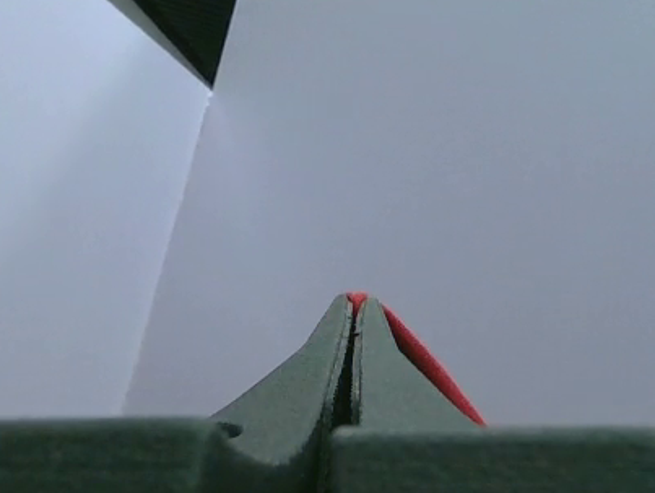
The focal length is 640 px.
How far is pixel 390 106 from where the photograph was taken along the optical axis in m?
0.699

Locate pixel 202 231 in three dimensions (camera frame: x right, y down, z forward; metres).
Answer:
(-0.136, -0.017, 0.714)

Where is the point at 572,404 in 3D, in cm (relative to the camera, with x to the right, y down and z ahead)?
(27.6, 17.7, 69.6)

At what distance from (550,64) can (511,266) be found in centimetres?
23.0

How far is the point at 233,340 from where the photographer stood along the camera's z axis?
0.714 metres

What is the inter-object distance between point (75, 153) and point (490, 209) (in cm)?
42.4

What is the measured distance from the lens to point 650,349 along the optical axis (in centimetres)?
69.1

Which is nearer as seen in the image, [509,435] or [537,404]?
[509,435]

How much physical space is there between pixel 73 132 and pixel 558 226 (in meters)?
0.504

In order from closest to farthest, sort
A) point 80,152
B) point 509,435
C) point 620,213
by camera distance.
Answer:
point 509,435
point 80,152
point 620,213

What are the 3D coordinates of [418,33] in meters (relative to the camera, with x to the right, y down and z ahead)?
(0.102, -0.237, 0.695)

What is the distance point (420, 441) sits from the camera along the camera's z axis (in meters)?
0.033

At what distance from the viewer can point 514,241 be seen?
696 millimetres

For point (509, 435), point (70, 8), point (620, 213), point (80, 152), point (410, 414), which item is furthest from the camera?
point (620, 213)

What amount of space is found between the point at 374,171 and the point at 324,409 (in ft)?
2.065

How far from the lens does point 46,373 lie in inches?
24.09

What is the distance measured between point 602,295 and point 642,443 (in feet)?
2.375

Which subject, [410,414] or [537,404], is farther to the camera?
[537,404]

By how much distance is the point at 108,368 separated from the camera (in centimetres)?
71.8

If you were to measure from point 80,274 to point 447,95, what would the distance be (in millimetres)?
424

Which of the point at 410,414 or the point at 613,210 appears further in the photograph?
the point at 613,210

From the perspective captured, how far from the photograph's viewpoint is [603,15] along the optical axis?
68.4 centimetres

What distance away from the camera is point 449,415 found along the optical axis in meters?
0.079
